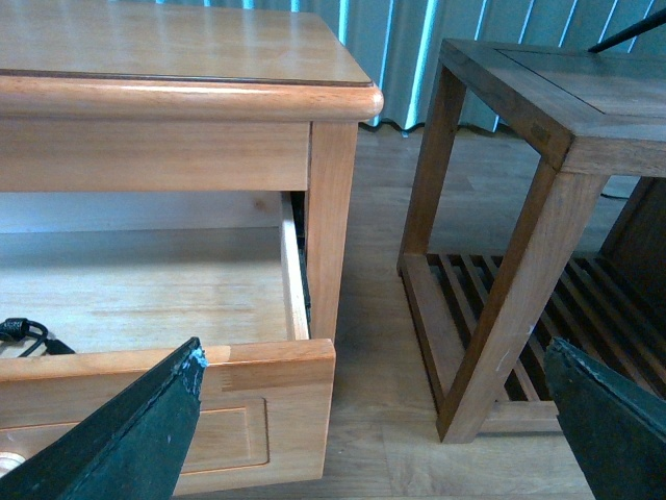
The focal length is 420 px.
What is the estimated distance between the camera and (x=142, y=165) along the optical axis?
0.317 metres

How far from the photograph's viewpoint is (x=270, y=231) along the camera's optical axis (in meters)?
0.491

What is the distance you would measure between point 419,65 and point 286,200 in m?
1.323

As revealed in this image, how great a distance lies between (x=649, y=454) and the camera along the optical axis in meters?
0.071

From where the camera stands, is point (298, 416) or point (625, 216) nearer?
point (298, 416)

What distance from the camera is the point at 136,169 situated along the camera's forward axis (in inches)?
12.57

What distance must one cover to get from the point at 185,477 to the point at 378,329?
54.5cm

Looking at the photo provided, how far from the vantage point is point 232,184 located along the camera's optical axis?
34.2 cm

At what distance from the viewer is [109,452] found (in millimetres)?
63

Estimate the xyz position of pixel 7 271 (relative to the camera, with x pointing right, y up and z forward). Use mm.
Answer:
(-325, -16, 410)

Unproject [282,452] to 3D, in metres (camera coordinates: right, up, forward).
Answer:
(-0.034, -0.132, 0.276)

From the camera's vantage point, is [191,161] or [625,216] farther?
[625,216]

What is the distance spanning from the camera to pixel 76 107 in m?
0.276

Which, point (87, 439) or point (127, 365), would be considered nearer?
point (87, 439)

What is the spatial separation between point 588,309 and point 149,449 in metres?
0.909

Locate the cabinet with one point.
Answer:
[188,52]

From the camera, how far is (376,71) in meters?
1.514

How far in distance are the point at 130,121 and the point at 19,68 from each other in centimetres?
7.1

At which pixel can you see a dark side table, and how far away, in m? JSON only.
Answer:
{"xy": [520, 115], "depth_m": 0.412}
